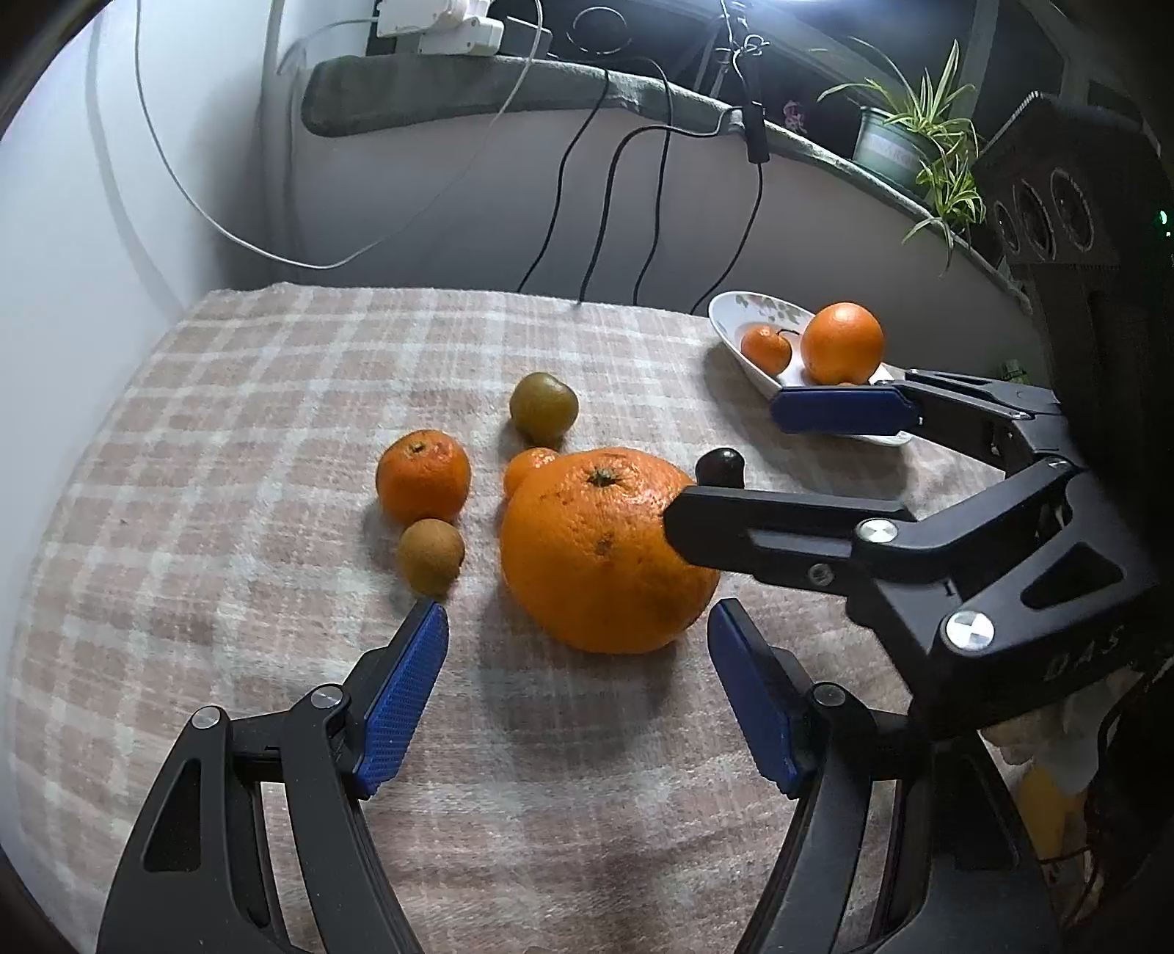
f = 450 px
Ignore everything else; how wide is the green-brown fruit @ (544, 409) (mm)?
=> around 31 mm
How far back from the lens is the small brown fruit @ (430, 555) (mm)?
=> around 145 mm
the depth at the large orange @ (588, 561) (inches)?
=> around 4.7 in
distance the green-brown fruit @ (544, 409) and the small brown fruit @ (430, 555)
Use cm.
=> around 8.8 cm
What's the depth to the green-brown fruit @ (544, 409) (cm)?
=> around 20.2 cm
